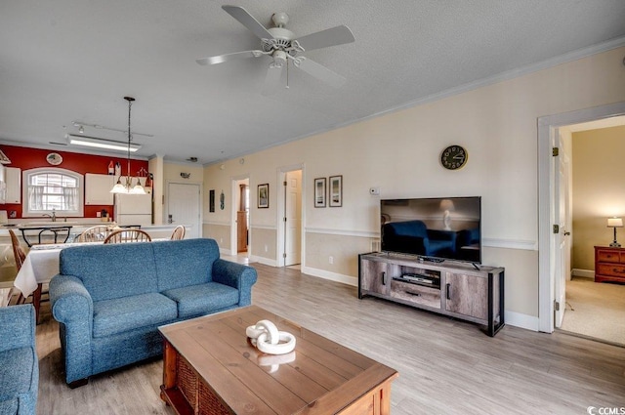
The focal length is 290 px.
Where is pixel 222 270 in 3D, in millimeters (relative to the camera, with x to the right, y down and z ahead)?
(-921, 647, 2949)

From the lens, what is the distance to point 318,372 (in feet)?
4.41

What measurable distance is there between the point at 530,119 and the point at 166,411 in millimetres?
3977

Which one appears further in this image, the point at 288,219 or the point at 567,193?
the point at 288,219

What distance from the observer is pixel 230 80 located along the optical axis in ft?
10.8

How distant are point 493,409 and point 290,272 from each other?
13.4 feet

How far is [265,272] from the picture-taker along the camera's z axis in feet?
18.2

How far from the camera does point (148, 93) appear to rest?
3.63 metres

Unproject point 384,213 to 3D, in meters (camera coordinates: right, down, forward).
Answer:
(0.98, 0.08, 3.95)

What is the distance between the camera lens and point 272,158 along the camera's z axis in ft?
20.7

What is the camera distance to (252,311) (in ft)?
7.03

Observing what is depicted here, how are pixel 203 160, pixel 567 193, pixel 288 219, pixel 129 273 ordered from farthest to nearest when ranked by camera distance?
pixel 203 160 > pixel 288 219 > pixel 567 193 > pixel 129 273

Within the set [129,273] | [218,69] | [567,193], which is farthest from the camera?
[567,193]

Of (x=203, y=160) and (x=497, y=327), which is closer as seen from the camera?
(x=497, y=327)

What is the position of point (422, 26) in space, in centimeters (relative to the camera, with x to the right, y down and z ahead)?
(88, -145, 232)

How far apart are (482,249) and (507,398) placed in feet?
5.70

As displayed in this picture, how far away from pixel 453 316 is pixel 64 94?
5.36 meters

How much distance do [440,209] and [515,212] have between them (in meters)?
0.72

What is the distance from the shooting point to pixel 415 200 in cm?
357

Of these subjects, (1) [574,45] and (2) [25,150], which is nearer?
(1) [574,45]

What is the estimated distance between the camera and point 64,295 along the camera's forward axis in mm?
1864

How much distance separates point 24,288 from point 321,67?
11.2ft

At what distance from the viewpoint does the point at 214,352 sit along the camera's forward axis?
1.51 meters
